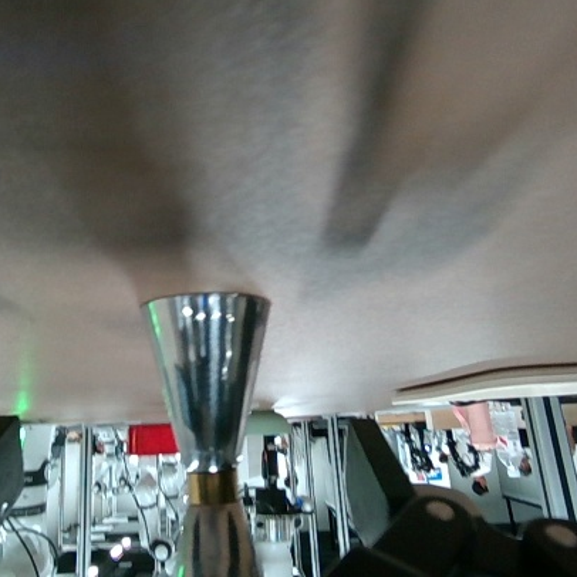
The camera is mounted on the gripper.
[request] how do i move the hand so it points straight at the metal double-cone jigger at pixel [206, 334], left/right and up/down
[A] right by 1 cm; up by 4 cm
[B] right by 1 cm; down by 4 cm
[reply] A
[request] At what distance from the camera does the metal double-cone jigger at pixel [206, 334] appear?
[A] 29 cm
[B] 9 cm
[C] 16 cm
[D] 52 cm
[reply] C
